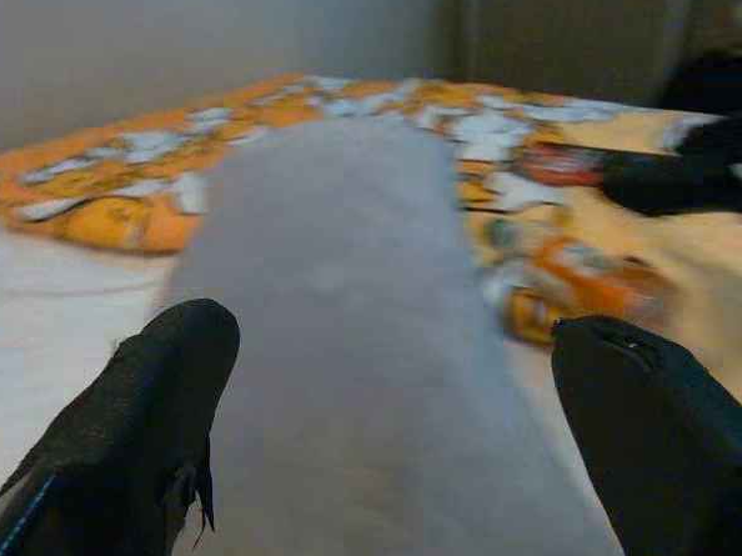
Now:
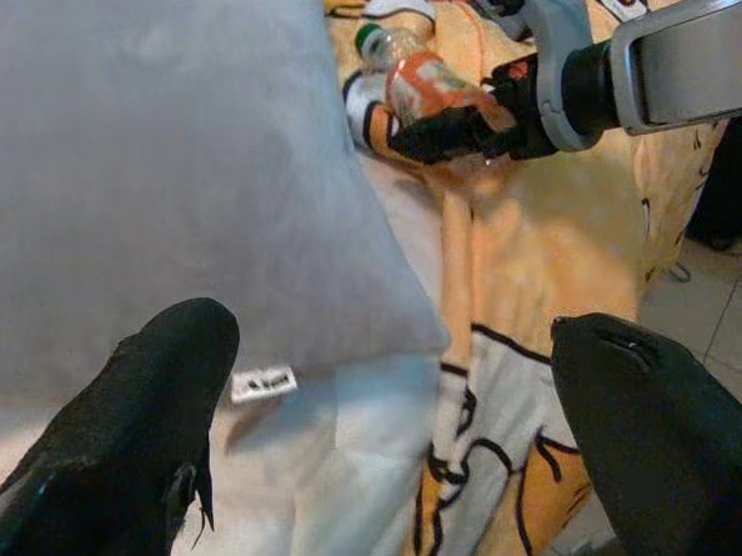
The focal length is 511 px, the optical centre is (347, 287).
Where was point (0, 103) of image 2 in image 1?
hidden
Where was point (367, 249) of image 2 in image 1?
[528, 460]
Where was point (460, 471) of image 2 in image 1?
out of view
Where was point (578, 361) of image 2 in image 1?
on the gripper
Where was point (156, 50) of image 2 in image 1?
[326, 274]
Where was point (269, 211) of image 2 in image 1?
[428, 423]
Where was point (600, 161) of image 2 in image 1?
out of view
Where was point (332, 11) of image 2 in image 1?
[466, 206]
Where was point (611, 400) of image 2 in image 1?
on the gripper
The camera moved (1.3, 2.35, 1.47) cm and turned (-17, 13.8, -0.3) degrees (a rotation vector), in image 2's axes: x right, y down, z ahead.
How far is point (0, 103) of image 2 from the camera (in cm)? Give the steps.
In image 1: hidden, so can't triangulate
Estimated depth ≈ 22.3 cm
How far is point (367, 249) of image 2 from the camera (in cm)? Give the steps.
In image 1: (528, 460)
Lens distortion: small
Without the rotation = (528, 460) rotated by (17, -13.8, 0.3) degrees = (391, 298)
Shift in y = 298 - 249 = 49 px
Pixels from centre = 298 - 287 = 11 px
Depth = (focal length · move down - pixels from centre · move ahead) / shift = (511 · 2.35 - 11 · 1.47) / 49 = (1200.85 - 16.17) / 49 = 1184.68 / 49 = 24.2 cm
